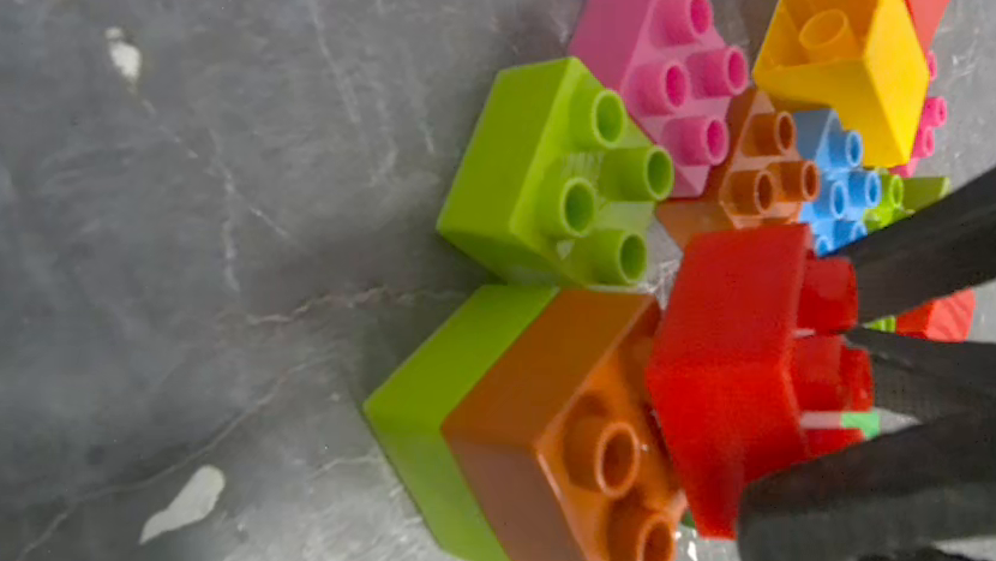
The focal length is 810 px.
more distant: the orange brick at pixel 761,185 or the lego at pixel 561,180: the orange brick
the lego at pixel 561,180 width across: 4 centimeters
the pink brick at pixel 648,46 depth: 15 centimeters
